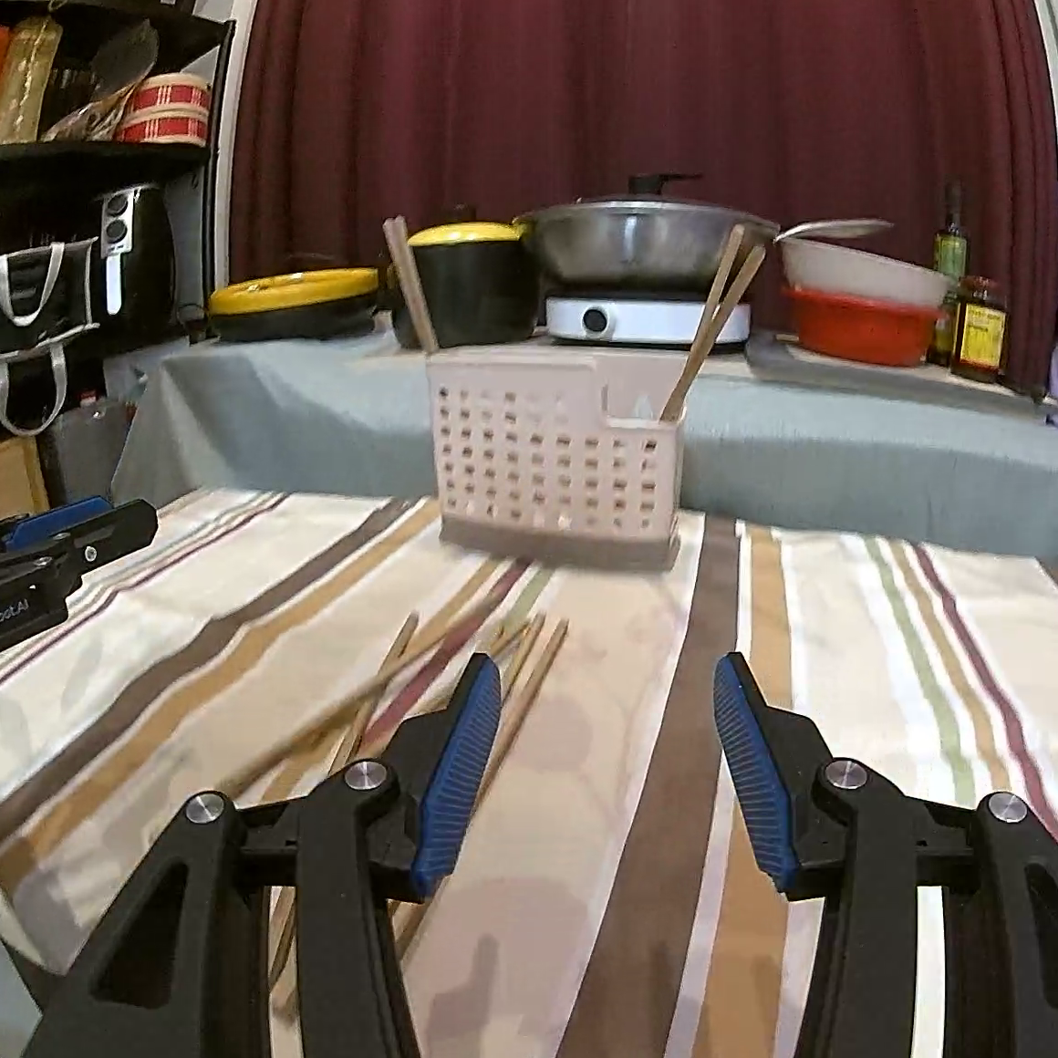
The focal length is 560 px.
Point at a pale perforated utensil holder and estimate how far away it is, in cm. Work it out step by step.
Position in the image: (559, 461)
Endpoints: (549, 561), (556, 348)
Size in the image = √((556 - 549)² + (561 - 348)²) = 213 px
Real size ≈ 14.9 cm
Depth = focal length × real size / size in the image = 560 × 14.9 / 213 = 39.2 cm
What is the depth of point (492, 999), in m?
0.125
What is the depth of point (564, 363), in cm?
34.1
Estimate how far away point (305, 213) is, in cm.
99.1
